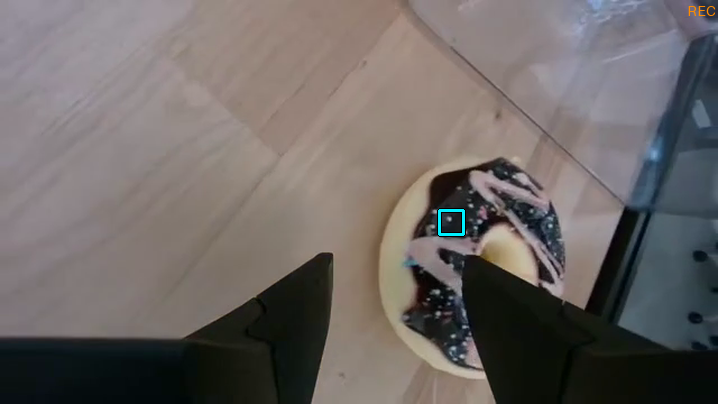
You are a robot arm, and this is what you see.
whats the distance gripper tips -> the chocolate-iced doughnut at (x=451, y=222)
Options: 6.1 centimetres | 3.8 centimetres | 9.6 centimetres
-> 3.8 centimetres
